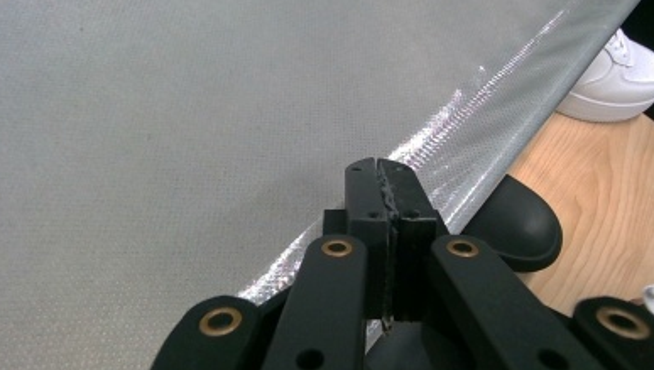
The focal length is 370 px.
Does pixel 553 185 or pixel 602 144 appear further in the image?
pixel 602 144

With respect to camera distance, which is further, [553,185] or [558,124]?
[558,124]

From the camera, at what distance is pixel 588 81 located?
1.285 feet

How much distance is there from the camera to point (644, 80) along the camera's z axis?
39.7 cm

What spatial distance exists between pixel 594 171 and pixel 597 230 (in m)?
0.075

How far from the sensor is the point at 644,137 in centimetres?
43.4

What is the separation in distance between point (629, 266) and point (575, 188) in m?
0.089

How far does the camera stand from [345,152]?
0.548ft

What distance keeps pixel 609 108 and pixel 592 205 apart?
0.412ft

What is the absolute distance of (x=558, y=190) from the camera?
1.228ft

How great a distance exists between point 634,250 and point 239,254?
410 mm

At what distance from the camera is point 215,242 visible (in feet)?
0.438

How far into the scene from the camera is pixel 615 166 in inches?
15.91

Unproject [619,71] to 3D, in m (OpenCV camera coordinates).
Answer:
(0.320, -0.124, 0.387)

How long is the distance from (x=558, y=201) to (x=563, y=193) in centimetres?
1.4

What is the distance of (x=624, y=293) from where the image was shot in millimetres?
332

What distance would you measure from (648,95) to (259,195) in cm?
48.3

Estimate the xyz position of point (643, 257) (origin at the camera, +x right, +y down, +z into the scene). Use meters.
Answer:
(0.317, 0.073, 0.353)

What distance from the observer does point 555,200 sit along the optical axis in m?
0.367

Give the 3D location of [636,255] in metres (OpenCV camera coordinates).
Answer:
(0.310, 0.071, 0.354)
